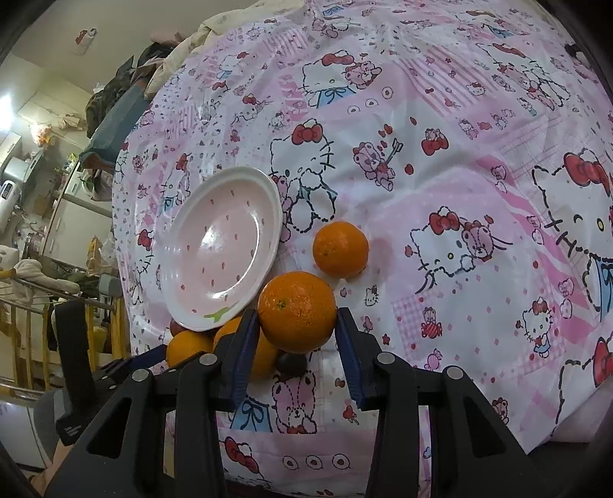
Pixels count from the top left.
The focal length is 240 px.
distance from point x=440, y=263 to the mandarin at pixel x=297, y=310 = 107 mm.
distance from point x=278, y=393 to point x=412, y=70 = 355 mm.
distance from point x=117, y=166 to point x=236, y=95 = 358 mm.
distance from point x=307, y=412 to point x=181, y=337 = 149 mm.
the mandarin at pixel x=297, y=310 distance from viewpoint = 107 mm.
